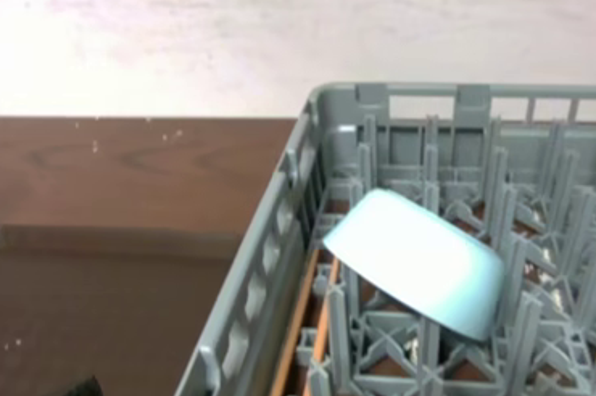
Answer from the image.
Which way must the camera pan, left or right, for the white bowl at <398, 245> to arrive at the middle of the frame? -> Right
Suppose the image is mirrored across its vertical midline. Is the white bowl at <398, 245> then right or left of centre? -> Left
